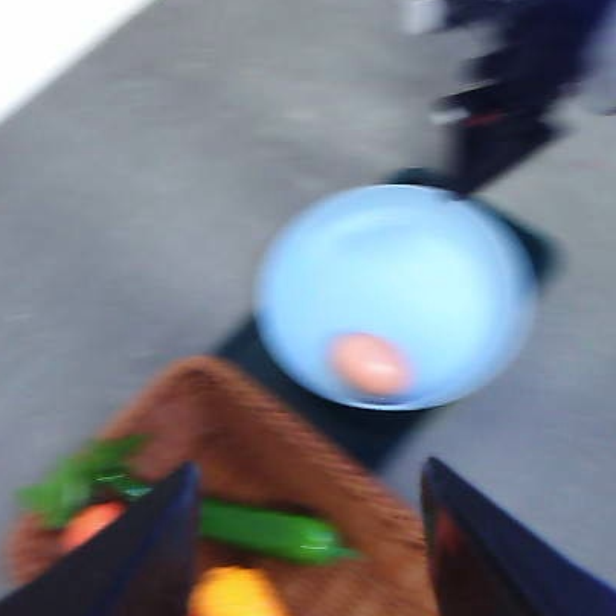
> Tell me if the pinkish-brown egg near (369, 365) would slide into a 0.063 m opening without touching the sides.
yes
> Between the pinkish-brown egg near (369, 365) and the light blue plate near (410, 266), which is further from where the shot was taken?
the light blue plate
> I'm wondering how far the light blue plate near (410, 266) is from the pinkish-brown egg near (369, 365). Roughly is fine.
approx. 0.12 m
